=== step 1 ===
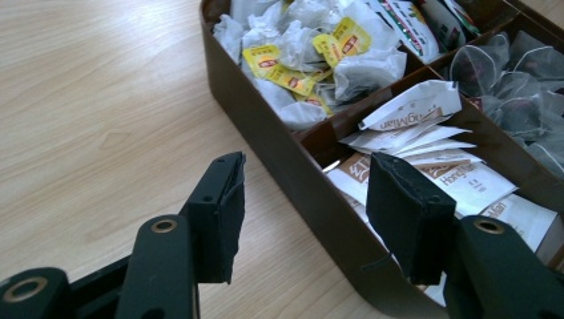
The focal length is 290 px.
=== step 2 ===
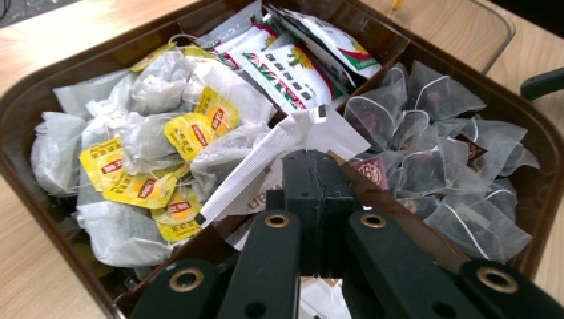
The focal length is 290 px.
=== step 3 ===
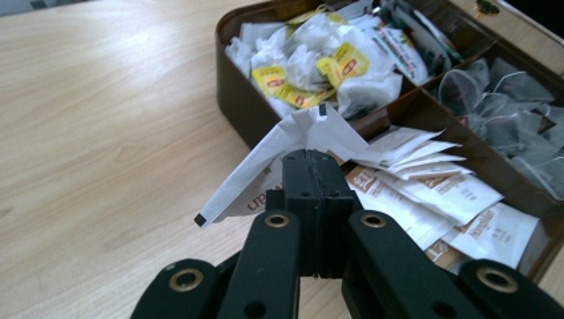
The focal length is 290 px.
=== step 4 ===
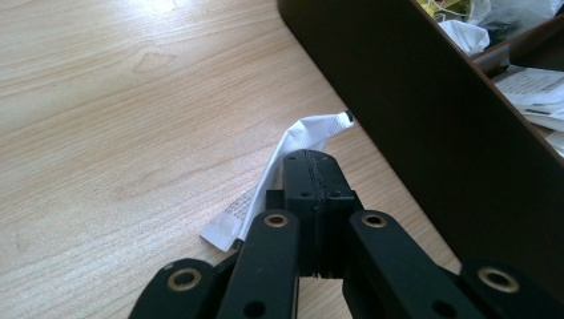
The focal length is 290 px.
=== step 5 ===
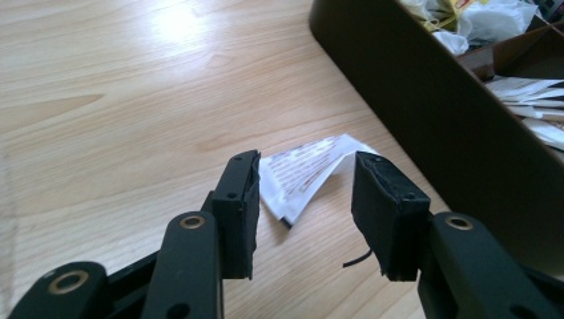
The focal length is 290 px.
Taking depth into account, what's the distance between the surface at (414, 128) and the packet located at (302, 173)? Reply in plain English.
Taking depth into account, the surface at (414, 128) and the packet located at (302, 173) are 0.075 meters apart.
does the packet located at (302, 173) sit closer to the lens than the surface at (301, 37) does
Yes.
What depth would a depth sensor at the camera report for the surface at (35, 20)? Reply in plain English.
The camera sees the surface at (35, 20) at a depth of 0.180 meters.
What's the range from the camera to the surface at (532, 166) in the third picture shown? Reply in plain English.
The photo places the surface at (532, 166) in the third picture shown at a depth of 0.218 meters.
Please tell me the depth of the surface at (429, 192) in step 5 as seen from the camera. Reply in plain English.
The surface at (429, 192) in step 5 appears at a camera distance of 0.173 meters.
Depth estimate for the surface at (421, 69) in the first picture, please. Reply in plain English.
The surface at (421, 69) in the first picture is at a depth of 0.199 meters.
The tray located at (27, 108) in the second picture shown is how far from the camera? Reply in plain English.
The depth of the tray located at (27, 108) in the second picture shown is 0.153 meters.
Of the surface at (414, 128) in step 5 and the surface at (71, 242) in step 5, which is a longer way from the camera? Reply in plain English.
Out of the surface at (414, 128) in step 5 and the surface at (71, 242) in step 5, the one further from the camera is the surface at (414, 128) in step 5.
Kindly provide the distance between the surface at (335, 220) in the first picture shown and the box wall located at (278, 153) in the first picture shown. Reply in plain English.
The actual distance between the surface at (335, 220) in the first picture shown and the box wall located at (278, 153) in the first picture shown is close to 0.051 meters.
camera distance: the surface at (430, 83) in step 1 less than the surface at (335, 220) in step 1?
No.
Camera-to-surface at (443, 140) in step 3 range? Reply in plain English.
Along the camera's viewing axis, the surface at (443, 140) in step 3 is 0.223 meters out.
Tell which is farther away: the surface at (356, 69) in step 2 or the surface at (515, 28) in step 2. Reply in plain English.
Measured from the camera, the farther of the surface at (356, 69) in step 2 and the surface at (515, 28) in step 2 is the surface at (515, 28) in step 2.
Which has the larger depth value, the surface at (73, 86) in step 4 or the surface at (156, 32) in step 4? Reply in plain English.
Between the surface at (73, 86) in step 4 and the surface at (156, 32) in step 4, the one lying at greater depth is the surface at (156, 32) in step 4.
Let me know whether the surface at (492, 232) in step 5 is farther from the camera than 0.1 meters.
Yes.
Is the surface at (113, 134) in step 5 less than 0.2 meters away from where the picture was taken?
Yes.
